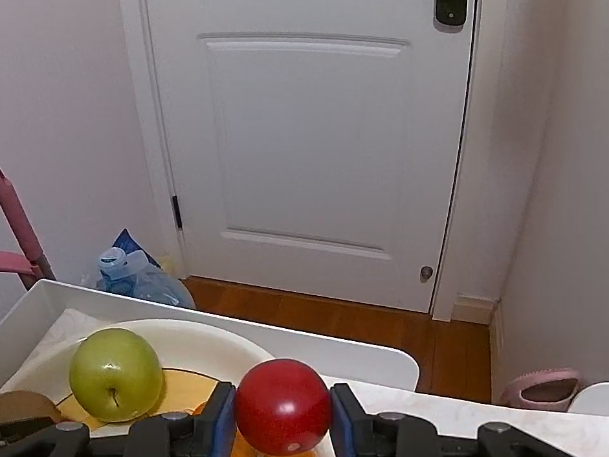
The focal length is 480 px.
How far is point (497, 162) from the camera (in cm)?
102.0
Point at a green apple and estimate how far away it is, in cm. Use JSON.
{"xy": [116, 374], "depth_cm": 24.6}
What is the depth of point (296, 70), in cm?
101.9
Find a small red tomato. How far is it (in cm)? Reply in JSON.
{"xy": [281, 397], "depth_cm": 12.7}
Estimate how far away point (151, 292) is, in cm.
90.7
